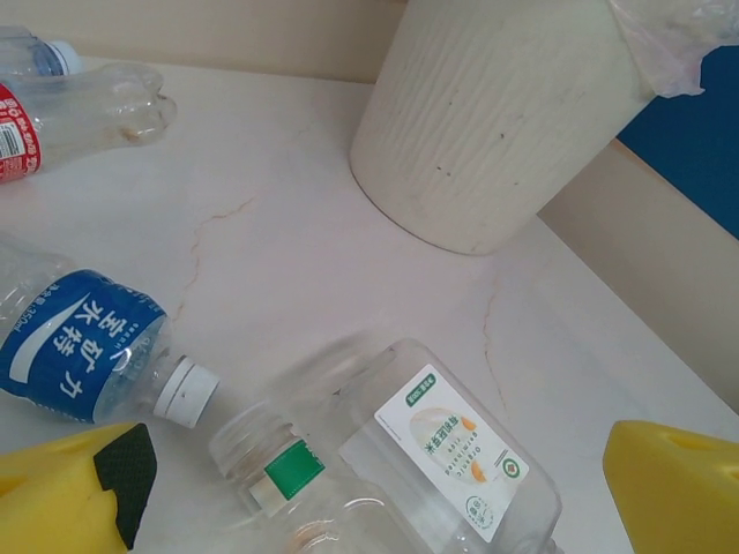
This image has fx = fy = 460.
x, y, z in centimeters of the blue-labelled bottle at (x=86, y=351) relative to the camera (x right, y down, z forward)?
-12.5, 3.3, 19.8
